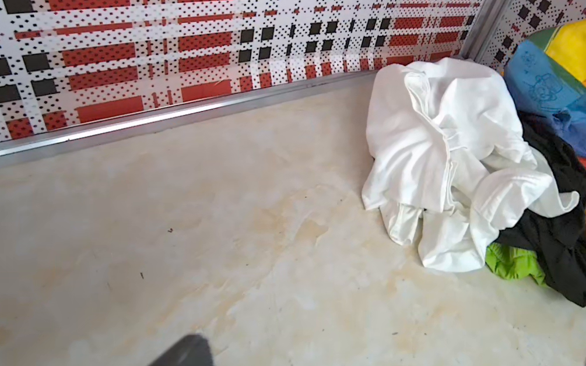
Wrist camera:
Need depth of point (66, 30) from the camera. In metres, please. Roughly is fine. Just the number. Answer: 0.47
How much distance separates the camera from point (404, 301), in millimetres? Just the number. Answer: 435
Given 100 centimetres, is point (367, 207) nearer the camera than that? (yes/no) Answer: yes
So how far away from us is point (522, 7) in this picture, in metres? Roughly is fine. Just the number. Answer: 0.66
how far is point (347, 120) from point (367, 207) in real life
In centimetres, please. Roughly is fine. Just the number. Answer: 15
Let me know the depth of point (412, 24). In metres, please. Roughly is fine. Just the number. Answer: 0.68
